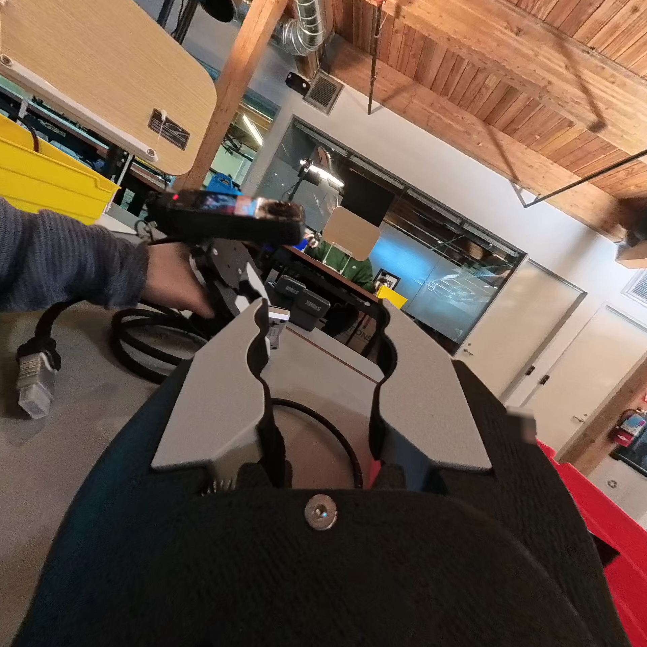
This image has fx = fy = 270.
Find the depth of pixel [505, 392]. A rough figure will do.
It's 159 inches away.
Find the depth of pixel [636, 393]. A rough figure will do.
It's 101 inches away.
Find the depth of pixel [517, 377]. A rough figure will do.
It's 157 inches away.
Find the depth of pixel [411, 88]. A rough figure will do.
It's 136 inches away.
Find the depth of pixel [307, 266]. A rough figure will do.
It's 77 inches away.
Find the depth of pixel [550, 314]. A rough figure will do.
It's 150 inches away.
